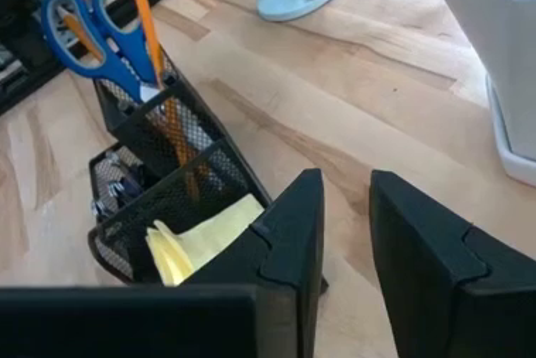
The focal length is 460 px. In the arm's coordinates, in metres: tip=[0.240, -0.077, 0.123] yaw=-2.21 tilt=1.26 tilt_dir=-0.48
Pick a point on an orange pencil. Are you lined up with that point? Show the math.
Orange pencil: pixel (143, 19)
Where the gripper would land if lowered vertically: below the image
Offset right in the image: about -0.144 m
Offset up in the image: about 0.209 m
Image right, in the arm's axes = (cos(yaw), sin(yaw)) = (cos(-2.21), sin(-2.21)) = (-0.597, -0.803)
Image up, in the arm's axes = (-sin(yaw), cos(yaw)) = (0.803, -0.597)
Move = offset right * image right + offset up * image up = -0.144 * (-0.597, -0.803) + 0.209 * (0.803, -0.597) = (0.254, -0.009) m
Goal = tip + move = (0.240, -0.077) + (0.254, -0.009) = (0.494, -0.086) m
Distance to move = sqrt(0.254^2 + (-0.009)^2) = 0.254 m
Lined up (within 0.02 m)? 0.254 >= 0.02, so no
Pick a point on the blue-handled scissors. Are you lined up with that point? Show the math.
Blue-handled scissors: pixel (79, 19)
Where the gripper would land if lowered vertically: below the image
Offset right in the image: about -0.184 m
Offset up in the image: about 0.209 m
Image right, in the arm's axes = (cos(yaw), sin(yaw)) = (cos(-2.21), sin(-2.21)) = (-0.597, -0.803)
Image up, in the arm's axes = (-sin(yaw), cos(yaw)) = (0.803, -0.597)
Move = offset right * image right + offset up * image up = -0.184 * (-0.597, -0.803) + 0.209 * (0.803, -0.597) = (0.278, 0.023) m
Goal = tip + move = (0.240, -0.077) + (0.278, 0.023) = (0.518, -0.054) m
Distance to move = sqrt(0.278^2 + 0.023^2) = 0.279 m
Lined up (within 0.02 m)? 0.279 >= 0.02, so no
